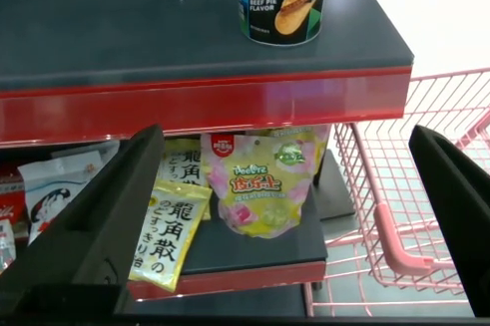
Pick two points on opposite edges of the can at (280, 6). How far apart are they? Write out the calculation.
True size ≈ 6.0 cm
Endpoints: (239, 6), (321, 6)
Apparent size = 321 − 239 = 82 px
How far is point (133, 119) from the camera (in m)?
0.24
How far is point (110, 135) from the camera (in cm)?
24.1
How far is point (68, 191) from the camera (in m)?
0.57
